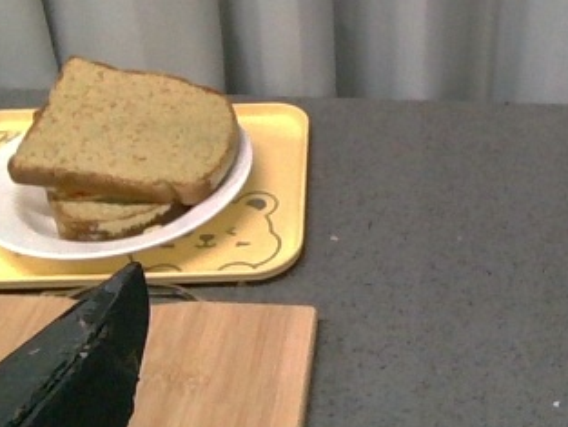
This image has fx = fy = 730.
The breadth of the top slice at x=129, y=135 is about 13.8 centimeters.
Seen from the camera, the top slice at x=129, y=135 lies at a depth of 50.9 centimeters.
The top slice at x=129, y=135 and the plate at x=9, y=211 sit about 10.2 centimeters from each other.
